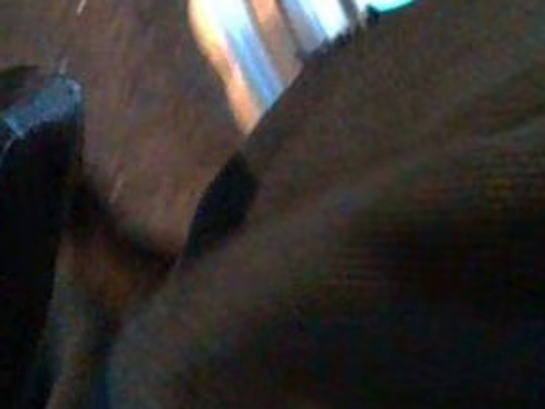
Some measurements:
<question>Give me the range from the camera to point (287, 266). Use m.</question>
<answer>0.070 m.</answer>
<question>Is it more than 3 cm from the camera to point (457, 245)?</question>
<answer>Yes.</answer>
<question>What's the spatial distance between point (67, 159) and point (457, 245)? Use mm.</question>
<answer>45 mm.</answer>
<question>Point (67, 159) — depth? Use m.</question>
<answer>0.087 m.</answer>
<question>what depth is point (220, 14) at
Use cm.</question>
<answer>46.1 cm.</answer>
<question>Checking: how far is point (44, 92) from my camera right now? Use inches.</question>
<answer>3.3 in.</answer>
